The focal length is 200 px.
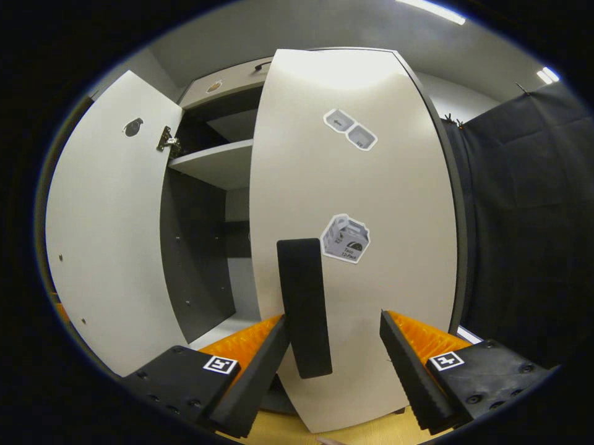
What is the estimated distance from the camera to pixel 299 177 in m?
0.197

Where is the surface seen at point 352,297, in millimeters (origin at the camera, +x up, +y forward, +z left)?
(-89, 184, -56)

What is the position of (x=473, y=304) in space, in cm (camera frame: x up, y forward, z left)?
(-52.1, 65.2, -94.6)

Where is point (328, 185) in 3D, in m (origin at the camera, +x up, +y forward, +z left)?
(0.044, 0.195, -0.031)

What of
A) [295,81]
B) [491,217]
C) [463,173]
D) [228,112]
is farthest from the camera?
[463,173]

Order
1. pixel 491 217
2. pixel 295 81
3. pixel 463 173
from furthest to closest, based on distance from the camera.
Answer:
pixel 463 173, pixel 491 217, pixel 295 81

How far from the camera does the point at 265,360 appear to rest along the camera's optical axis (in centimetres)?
8.4

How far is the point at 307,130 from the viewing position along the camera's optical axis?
202 mm

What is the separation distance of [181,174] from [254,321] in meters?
0.473

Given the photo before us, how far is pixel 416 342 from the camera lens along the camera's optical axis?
78 mm

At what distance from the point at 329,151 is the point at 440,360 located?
0.222 metres

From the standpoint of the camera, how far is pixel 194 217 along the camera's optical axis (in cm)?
43.2

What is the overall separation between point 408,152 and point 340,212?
0.124 metres

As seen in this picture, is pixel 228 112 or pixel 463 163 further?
pixel 463 163

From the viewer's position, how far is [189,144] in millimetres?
385

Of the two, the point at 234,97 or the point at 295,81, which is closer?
the point at 295,81

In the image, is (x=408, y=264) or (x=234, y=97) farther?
(x=234, y=97)

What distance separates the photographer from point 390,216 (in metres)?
0.190

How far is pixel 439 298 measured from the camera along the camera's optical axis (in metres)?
0.178

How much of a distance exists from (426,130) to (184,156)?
43.6 cm

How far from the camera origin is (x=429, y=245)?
185 millimetres

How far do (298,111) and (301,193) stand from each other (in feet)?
0.398

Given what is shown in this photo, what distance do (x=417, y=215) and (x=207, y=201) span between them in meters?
0.484
